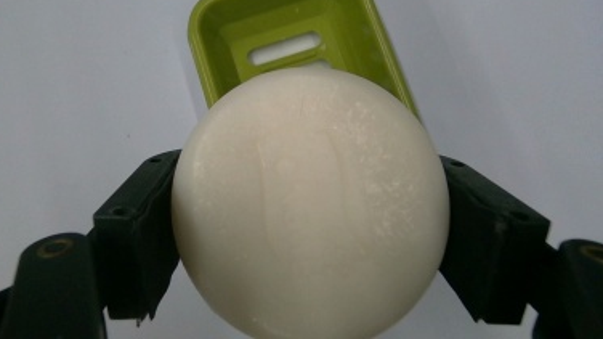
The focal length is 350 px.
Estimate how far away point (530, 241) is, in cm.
6.4
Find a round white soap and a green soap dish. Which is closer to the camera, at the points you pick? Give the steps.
Round white soap: at (310, 191), depth ≈ 7.2 cm
Green soap dish: at (292, 18), depth ≈ 19.4 cm
Compare the depths: 7.2 < 19.4
Closer: round white soap
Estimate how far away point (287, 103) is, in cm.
7.6
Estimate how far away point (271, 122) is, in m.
0.075
